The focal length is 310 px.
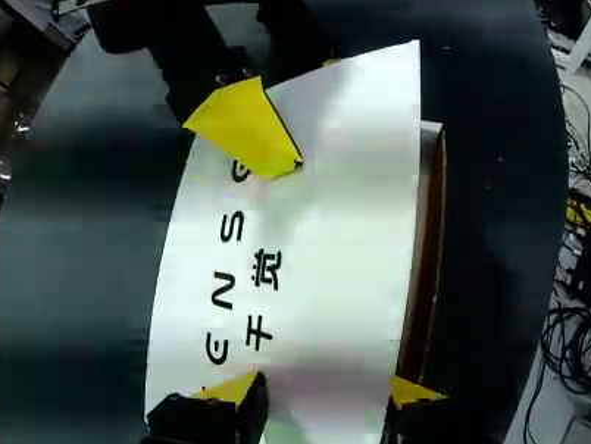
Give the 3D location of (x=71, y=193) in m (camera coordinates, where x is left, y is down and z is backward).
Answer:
(0.239, -0.039, -0.268)

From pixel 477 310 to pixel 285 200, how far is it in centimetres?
12.5

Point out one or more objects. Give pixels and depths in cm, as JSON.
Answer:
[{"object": "lid", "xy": [305, 283], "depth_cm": 9.8}]

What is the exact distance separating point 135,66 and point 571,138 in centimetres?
132.7

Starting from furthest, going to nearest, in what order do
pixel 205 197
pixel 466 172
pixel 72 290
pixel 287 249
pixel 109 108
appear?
pixel 109 108, pixel 72 290, pixel 466 172, pixel 205 197, pixel 287 249

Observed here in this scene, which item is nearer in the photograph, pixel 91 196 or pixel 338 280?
pixel 338 280

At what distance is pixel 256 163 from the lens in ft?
0.374

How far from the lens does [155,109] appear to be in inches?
10.10

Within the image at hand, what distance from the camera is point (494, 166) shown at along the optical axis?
0.549ft

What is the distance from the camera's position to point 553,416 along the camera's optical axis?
20.65 inches

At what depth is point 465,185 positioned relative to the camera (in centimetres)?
16.9

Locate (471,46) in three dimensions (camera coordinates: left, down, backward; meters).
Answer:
(-0.137, -0.150, -0.195)

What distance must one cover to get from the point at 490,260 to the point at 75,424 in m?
0.383

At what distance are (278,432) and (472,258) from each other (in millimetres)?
139

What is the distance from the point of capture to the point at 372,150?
0.334 ft

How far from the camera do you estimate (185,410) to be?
0.070 meters

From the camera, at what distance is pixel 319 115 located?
0.119m

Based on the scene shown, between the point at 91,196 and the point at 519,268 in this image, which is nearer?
the point at 519,268
